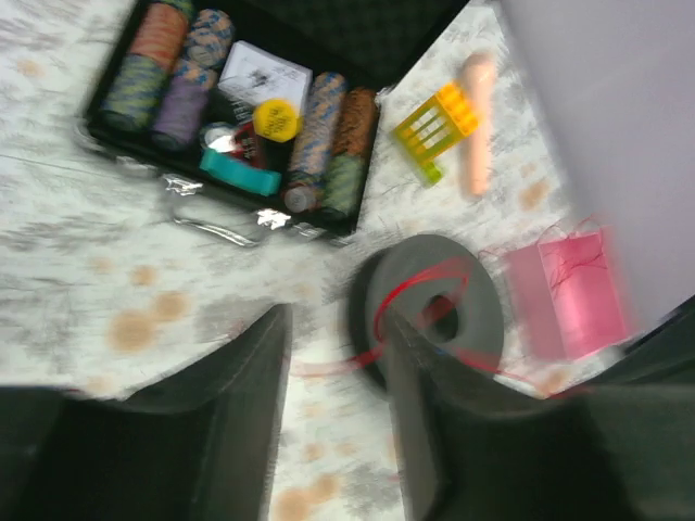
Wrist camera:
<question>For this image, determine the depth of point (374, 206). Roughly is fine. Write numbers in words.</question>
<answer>Fifty-five centimetres</answer>
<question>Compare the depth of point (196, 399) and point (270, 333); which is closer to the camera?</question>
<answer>Point (196, 399)</answer>
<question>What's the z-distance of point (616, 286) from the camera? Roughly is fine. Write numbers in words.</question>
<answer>Sixty-four centimetres</answer>
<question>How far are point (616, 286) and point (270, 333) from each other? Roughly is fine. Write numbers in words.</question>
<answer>Sixty-nine centimetres</answer>
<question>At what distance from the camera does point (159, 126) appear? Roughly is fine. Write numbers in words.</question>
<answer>Forty-one centimetres</answer>
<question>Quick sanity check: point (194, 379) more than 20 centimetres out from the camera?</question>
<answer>No</answer>
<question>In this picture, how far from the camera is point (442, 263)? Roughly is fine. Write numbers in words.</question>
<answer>Fifty centimetres</answer>
